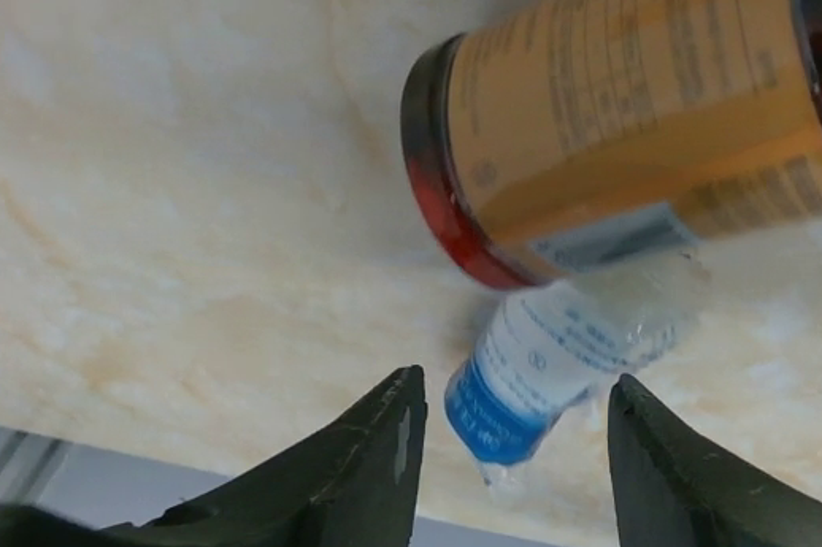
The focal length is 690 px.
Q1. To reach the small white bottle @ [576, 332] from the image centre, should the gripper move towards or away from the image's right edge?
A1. towards

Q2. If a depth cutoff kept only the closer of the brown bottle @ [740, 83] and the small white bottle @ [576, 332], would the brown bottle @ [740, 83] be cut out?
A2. no

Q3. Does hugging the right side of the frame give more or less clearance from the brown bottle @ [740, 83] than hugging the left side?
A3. less

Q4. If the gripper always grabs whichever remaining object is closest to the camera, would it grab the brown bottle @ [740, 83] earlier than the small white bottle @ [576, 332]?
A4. yes

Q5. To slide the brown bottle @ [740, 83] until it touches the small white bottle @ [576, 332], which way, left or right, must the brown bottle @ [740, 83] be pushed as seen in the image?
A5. left

